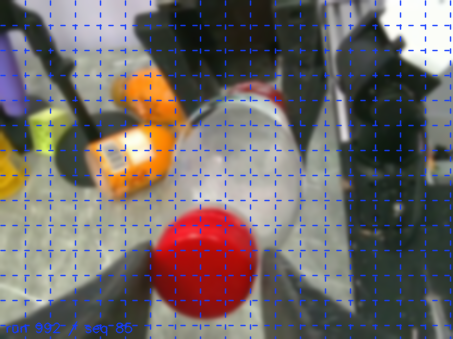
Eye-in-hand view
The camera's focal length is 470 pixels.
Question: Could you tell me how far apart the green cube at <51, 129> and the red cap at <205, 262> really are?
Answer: Around 19.7 in.

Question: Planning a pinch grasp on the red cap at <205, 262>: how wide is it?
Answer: Around 1.2 in.

